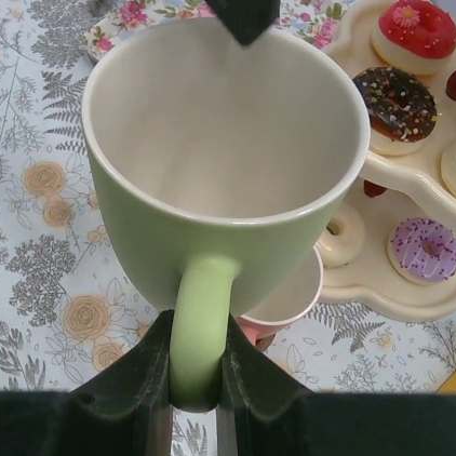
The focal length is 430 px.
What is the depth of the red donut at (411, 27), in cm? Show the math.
True span: about 6.4 cm
Edge pixels: (378, 19), (453, 52)
Apparent span = sqrt((453 - 378)^2 + (52 - 19)^2) = 82 px
Depth = focal length * true span / apparent span = 430 * 6.4 / 82 = 33.6 cm
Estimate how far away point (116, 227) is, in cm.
12.5
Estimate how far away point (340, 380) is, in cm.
38.1
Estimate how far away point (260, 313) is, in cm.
32.3
